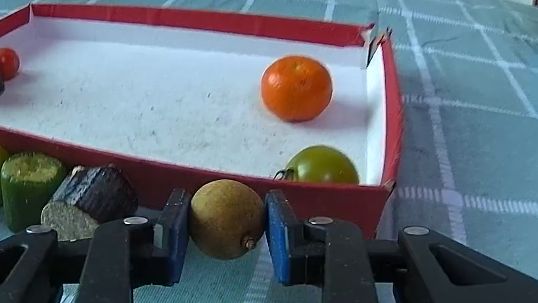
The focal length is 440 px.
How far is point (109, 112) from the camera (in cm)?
28.4
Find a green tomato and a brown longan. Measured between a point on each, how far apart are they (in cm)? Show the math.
Green tomato: at (321, 166), depth ~ 18.8 cm
Brown longan: at (226, 219), depth ~ 12.1 cm
Offset across the image ~ 4.2 cm
Depth offset = 18.8 - 12.1 = 6.7 cm
Total distance = sqrt(offset across the image**2 + depth offset**2) = sqrt(4.2**2 + 6.7**2) = 7.9 cm
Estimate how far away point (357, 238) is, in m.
0.09
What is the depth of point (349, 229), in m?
0.09
